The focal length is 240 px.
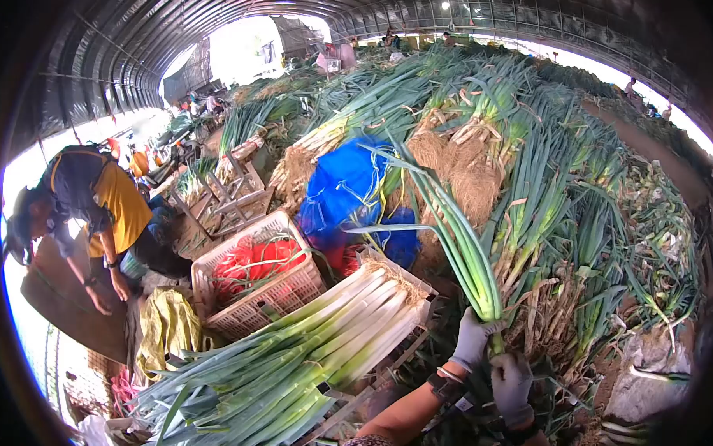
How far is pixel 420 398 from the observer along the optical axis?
12.06 inches

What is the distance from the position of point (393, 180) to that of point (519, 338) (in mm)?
870

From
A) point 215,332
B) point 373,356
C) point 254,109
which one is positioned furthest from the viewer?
point 254,109

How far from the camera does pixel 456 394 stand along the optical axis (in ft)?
0.989

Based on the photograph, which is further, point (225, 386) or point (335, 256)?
point (335, 256)

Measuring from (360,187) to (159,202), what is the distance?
7.001 ft

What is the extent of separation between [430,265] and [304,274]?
55.4 cm

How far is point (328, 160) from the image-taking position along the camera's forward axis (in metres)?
1.238

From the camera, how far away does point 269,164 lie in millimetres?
1412

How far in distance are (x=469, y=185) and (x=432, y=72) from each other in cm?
135.7

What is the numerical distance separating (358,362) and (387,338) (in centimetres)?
10.6

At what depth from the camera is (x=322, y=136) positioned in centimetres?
128.8

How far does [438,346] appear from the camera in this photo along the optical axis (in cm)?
68.3

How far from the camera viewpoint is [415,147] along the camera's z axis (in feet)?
3.299

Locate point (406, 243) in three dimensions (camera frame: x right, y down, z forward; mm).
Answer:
(236, 97, 1126)

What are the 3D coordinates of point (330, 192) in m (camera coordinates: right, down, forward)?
(-0.128, -0.148, 1.154)

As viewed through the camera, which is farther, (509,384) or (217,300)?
(217,300)

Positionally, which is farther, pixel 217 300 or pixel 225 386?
pixel 217 300

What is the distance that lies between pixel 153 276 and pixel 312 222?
142.9cm

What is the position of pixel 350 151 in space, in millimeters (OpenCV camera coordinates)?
(-31, -347, 1137)

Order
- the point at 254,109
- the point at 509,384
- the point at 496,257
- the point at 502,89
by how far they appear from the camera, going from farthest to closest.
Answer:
the point at 254,109 > the point at 502,89 > the point at 496,257 > the point at 509,384

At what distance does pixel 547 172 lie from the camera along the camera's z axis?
859 millimetres

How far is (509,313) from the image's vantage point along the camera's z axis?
2.233 ft
